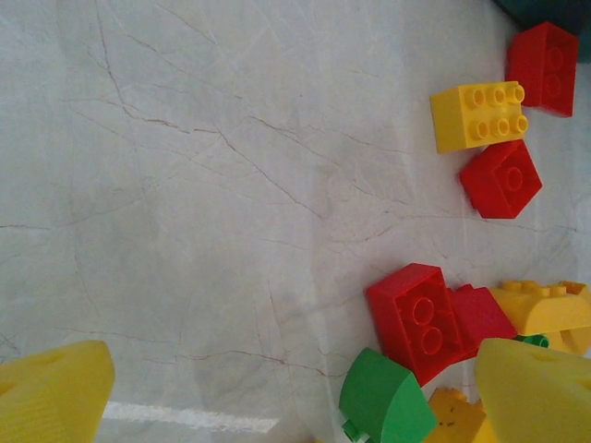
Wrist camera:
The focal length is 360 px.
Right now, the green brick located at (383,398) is 3.2 inches from the gripper tips.
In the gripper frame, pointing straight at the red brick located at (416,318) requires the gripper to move down.
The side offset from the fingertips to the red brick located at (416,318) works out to 2.3 inches to the right.
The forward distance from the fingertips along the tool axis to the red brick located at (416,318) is 2.5 inches.
